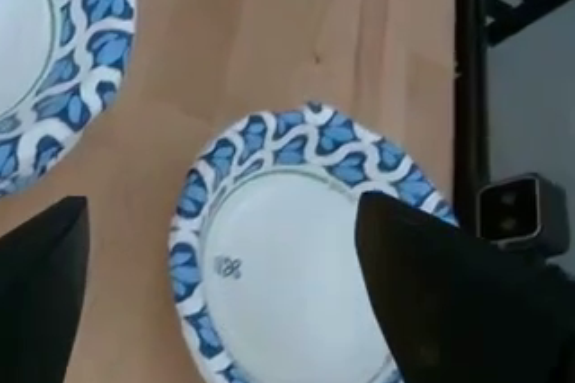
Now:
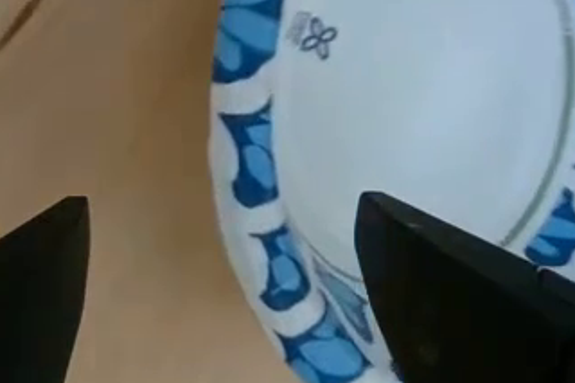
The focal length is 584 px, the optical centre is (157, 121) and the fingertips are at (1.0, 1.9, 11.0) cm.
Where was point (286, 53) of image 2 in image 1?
[214, 281]
